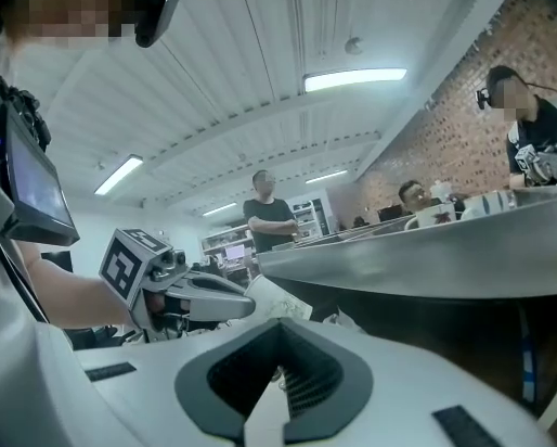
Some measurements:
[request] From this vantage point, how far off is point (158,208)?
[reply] 3.29 m
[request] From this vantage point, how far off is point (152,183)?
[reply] 2.62 m
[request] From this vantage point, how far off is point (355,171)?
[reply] 3.81 m
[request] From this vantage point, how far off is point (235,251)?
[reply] 3.76 m
